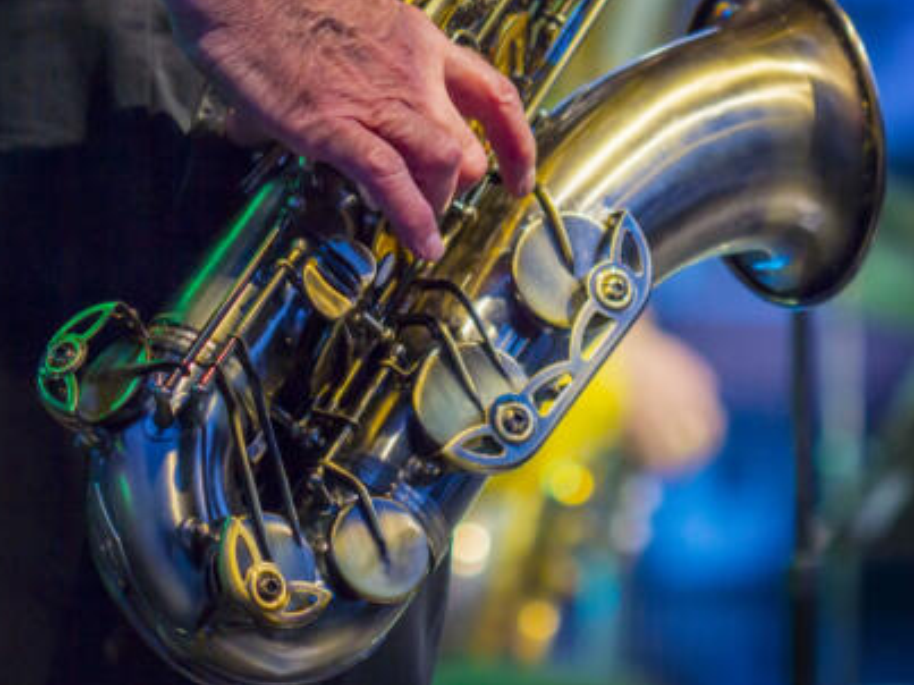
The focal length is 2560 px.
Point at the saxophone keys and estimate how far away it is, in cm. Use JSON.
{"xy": [379, 552], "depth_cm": 114.2}
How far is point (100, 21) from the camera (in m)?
1.15
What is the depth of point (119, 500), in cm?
109.6
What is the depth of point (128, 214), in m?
1.15
